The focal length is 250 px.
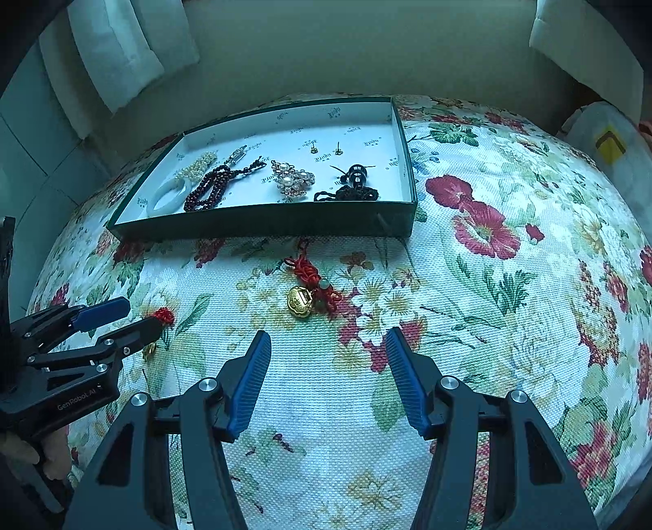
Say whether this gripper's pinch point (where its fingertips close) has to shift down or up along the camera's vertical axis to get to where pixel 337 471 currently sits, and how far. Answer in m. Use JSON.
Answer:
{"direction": "down", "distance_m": 0.070}

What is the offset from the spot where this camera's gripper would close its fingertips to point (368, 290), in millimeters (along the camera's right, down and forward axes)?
(24, -25, 31)

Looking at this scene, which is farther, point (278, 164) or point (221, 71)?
point (221, 71)

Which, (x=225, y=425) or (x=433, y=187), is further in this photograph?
(x=433, y=187)

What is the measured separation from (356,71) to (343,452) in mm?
613

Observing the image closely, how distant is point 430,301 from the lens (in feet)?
0.489

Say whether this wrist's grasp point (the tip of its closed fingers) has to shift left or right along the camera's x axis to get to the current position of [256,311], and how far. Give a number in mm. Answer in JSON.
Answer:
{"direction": "left", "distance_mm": 50}

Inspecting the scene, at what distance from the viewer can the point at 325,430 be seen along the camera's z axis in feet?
0.384

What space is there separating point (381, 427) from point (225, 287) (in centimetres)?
14.3

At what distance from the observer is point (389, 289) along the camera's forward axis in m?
0.158

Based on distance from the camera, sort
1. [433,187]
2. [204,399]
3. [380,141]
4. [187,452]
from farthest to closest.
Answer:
[380,141]
[433,187]
[204,399]
[187,452]

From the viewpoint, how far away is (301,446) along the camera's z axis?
11.3 cm

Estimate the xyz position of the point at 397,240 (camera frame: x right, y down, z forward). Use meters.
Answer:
(0.051, -0.024, 0.177)

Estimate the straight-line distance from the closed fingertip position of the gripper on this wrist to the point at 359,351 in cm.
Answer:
2.1

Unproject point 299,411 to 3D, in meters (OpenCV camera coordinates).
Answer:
(-0.017, 0.078, 0.125)

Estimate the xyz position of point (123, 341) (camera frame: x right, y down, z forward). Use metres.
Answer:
(-0.127, 0.042, 0.111)

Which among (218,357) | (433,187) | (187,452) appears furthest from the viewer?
(433,187)

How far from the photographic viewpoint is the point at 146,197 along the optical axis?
26.6cm

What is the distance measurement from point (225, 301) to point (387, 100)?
29.4cm

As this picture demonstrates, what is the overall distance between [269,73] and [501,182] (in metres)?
0.516

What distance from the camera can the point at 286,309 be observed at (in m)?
0.161

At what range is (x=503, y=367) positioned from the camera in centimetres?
11.7

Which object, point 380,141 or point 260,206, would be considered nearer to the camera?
point 260,206

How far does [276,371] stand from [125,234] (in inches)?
9.36

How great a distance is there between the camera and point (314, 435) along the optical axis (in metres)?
0.116

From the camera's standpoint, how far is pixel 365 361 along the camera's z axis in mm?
136

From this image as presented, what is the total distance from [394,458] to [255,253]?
0.559ft
